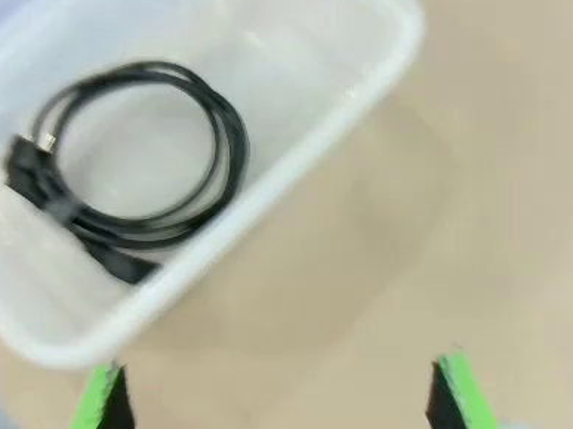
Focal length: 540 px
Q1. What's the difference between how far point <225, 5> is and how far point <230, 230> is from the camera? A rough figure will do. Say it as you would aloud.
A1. Sixteen centimetres.

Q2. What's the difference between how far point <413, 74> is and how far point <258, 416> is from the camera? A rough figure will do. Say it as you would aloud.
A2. Ten centimetres.

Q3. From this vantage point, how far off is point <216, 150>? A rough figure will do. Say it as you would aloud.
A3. Thirty-nine centimetres.

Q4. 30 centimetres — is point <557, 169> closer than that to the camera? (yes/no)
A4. No.

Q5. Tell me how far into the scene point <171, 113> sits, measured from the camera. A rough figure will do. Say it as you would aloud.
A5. Forty-two centimetres.

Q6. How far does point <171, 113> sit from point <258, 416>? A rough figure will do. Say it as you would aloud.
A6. Twenty-four centimetres.

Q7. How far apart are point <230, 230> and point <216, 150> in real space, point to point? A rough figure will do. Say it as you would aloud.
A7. Twelve centimetres.

